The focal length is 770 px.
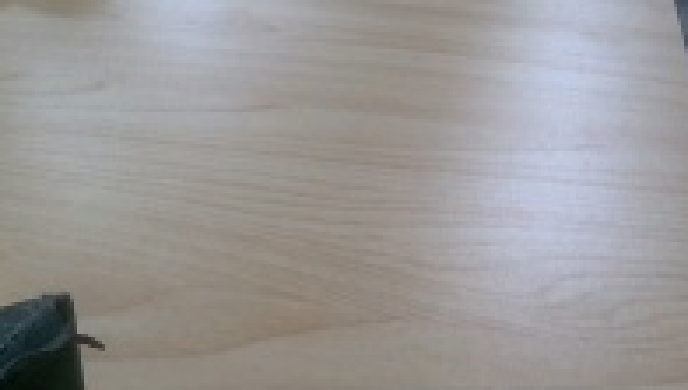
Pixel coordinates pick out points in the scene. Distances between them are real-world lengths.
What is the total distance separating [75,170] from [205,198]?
0.145 ft

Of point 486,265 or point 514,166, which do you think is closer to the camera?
point 486,265

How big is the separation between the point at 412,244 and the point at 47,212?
0.346 feet

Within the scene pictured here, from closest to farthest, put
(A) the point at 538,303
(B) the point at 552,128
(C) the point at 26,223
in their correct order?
(A) the point at 538,303
(C) the point at 26,223
(B) the point at 552,128

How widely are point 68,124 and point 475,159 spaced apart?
0.449 ft

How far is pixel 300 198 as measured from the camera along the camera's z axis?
0.756ft

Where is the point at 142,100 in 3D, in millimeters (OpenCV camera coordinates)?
(-71, -33, 280)

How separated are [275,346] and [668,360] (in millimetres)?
94

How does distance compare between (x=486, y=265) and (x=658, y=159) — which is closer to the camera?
(x=486, y=265)

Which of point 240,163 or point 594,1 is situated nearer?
point 240,163

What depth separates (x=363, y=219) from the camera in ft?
0.727

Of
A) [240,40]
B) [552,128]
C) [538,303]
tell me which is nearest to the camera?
[538,303]

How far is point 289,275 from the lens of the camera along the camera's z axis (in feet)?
0.662

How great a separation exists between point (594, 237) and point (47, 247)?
15.2 cm

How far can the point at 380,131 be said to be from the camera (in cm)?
26.2

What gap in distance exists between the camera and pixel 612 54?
311 millimetres

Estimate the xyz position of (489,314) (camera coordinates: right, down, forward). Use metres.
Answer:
(0.037, 0.030, 0.188)

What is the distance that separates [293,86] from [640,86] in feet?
0.430

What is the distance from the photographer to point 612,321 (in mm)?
186

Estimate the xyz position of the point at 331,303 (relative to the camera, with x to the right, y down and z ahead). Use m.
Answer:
(-0.003, 0.028, 0.192)

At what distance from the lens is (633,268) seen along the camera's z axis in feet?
0.662

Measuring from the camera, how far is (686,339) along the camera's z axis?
7.09 inches

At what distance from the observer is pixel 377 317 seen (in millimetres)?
188
